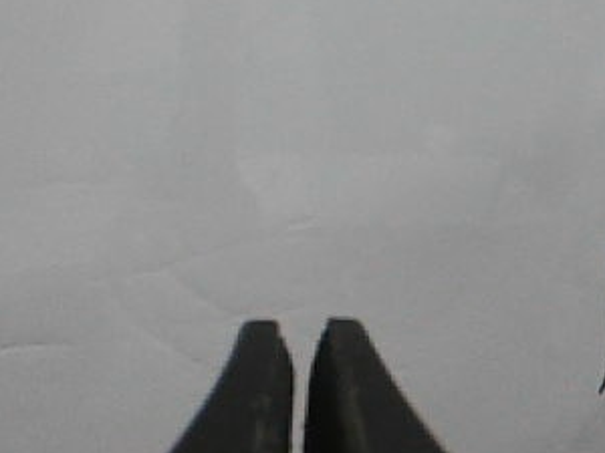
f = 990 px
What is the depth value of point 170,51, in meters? The camera is 0.212 m from point 170,51.
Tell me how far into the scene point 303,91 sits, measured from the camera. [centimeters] About 23.0 cm from the camera.
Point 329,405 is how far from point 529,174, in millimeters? Somewhere around 190 mm.
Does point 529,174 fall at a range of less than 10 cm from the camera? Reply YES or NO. NO
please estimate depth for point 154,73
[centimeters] Roughly 21.4 cm from the viewpoint.
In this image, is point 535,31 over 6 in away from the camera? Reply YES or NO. YES
